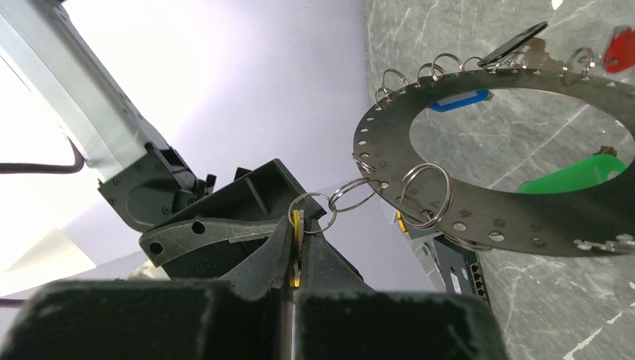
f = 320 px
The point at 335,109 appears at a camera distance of 33.2 in.
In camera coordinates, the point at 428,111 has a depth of 20.2 in.
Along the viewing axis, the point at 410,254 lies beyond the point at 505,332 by 12.6 in.
